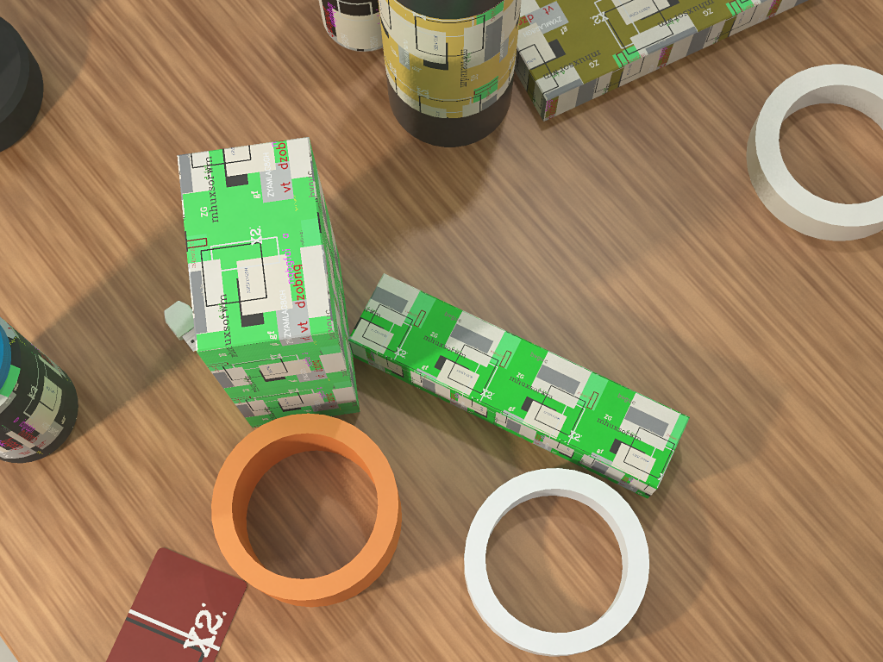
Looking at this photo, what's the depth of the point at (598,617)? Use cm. Somewhere near 68.8 cm.
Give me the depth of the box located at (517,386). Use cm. 68.4 cm or so.
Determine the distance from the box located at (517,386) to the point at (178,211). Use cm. Just about 23.4 cm.
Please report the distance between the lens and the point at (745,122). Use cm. The camera is 76.9 cm from the point at (745,122).
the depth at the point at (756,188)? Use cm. About 75.3 cm from the camera.
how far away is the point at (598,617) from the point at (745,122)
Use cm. approx 31.0 cm
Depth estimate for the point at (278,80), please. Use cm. 78.0 cm from the camera.
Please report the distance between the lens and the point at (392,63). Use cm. It's 70.0 cm away.
